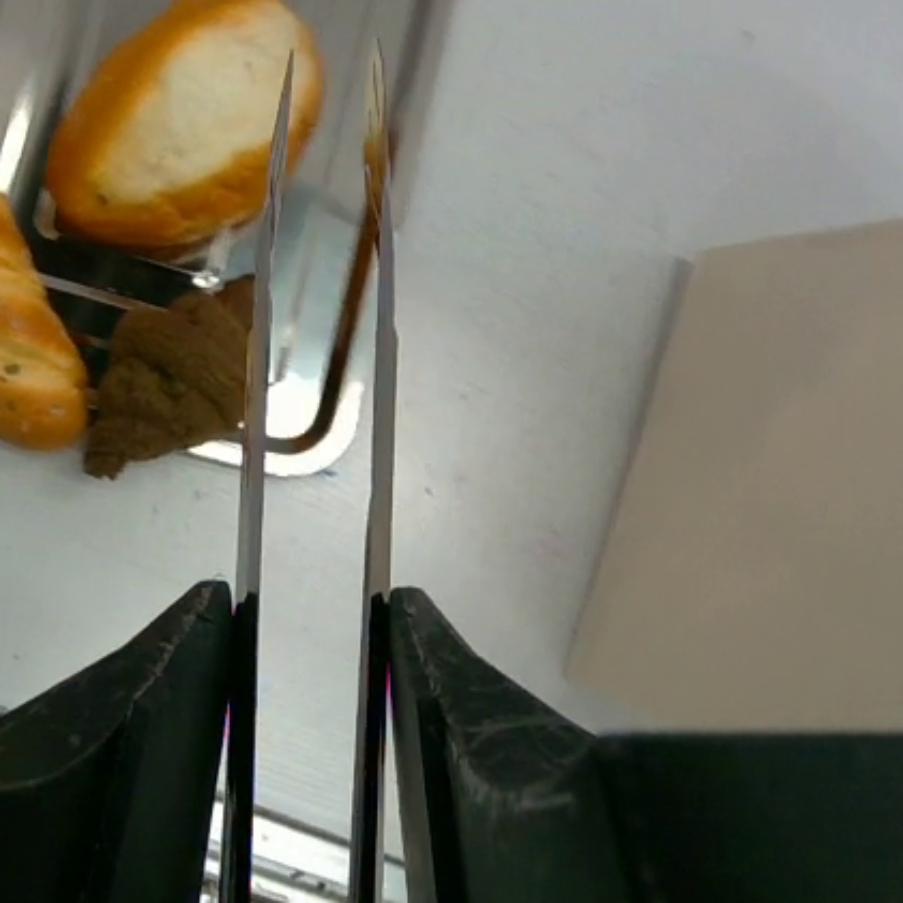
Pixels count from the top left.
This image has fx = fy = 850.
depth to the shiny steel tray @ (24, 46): 40.1 cm
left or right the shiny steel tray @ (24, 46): Left
